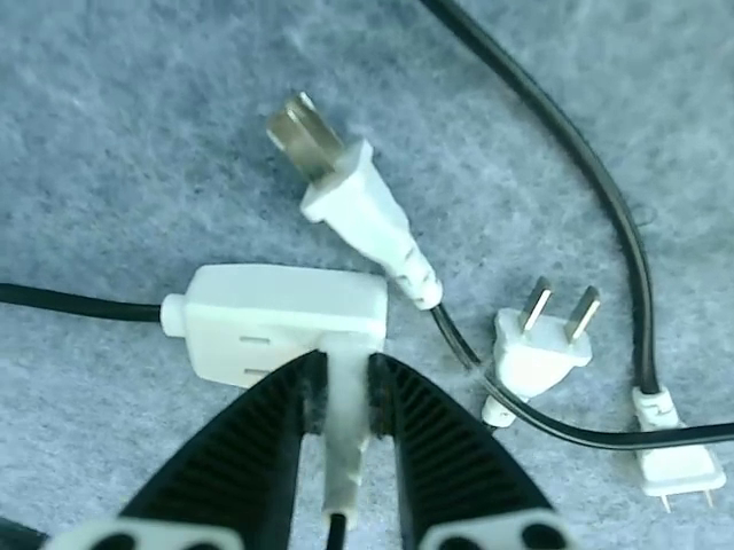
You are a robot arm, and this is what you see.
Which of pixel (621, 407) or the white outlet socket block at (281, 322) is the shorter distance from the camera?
white outlet socket block at (281, 322)

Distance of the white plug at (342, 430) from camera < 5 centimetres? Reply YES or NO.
NO

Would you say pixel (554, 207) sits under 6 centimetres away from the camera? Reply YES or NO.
NO

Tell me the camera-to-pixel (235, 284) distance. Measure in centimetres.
12.2

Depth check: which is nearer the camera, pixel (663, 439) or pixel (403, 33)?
pixel (403, 33)

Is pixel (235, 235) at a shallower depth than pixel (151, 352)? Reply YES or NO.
YES

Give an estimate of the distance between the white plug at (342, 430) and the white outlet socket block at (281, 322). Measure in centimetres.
2.9

